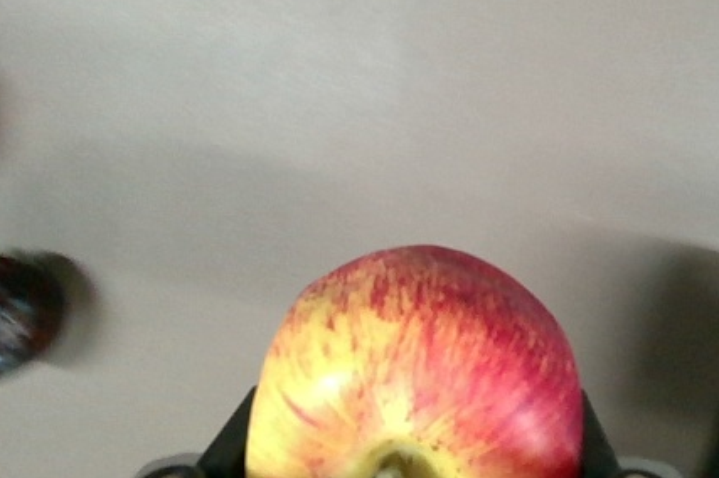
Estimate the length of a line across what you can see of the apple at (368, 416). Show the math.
Real size ≈ 6.2 cm
Edges: (251, 416), (581, 416)
Apparent size = 581 - 251 = 330 px
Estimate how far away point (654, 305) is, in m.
0.32
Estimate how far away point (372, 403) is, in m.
0.11
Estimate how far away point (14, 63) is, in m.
0.34
